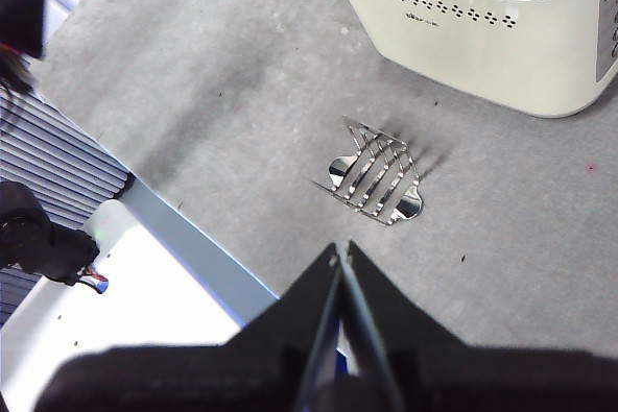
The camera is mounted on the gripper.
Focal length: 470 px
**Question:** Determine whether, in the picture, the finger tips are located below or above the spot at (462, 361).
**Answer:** above

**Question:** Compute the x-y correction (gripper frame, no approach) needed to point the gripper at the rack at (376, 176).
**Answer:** 3.5 centimetres right; 11.6 centimetres down

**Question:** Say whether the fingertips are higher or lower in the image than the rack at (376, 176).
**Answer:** lower

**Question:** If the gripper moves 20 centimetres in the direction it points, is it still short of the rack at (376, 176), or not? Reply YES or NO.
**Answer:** YES

